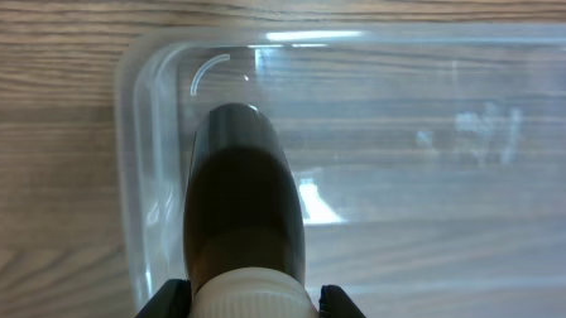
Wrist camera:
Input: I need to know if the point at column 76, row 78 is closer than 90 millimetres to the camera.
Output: Nope
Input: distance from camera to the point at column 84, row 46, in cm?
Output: 21.5 centimetres
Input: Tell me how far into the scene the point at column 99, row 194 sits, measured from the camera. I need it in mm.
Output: 242 millimetres
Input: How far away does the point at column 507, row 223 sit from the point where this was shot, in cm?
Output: 29.0 centimetres
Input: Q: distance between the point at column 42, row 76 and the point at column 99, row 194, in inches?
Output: 3.0 inches
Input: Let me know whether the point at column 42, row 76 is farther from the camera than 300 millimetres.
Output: Nope
